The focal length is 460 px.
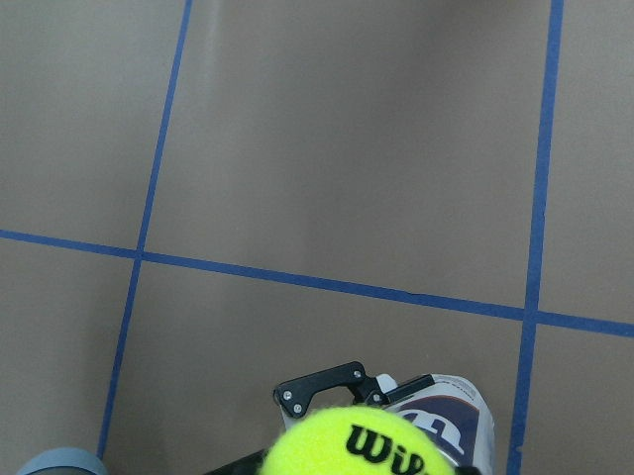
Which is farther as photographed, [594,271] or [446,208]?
[446,208]

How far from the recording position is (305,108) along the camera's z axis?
0.465 metres

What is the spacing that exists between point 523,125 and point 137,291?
16.61 inches

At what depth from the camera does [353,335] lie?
41.4 cm

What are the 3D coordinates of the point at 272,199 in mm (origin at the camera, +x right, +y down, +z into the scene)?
(-45, -37, 463)

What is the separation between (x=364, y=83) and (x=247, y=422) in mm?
346

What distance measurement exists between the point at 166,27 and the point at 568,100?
0.445 meters

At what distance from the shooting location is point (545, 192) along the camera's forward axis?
37.6 centimetres

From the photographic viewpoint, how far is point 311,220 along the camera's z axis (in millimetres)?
445

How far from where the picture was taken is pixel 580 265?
360 millimetres

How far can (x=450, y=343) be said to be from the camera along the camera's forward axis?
38.4 centimetres

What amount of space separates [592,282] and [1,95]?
0.748 metres

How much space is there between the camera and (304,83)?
0.470 metres

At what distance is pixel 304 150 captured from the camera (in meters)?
0.458

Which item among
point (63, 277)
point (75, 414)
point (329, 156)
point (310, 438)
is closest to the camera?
point (310, 438)

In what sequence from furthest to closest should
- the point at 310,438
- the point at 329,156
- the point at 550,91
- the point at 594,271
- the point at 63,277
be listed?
the point at 63,277, the point at 329,156, the point at 550,91, the point at 594,271, the point at 310,438

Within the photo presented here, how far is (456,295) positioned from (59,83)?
1.833ft

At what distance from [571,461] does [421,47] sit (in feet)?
1.217

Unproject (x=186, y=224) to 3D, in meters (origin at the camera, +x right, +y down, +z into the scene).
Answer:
(-0.141, -0.013, 0.494)

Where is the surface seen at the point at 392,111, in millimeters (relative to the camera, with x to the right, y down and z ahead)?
(71, -118, 432)

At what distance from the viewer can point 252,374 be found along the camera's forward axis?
1.451ft

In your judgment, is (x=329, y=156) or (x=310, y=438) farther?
(x=329, y=156)
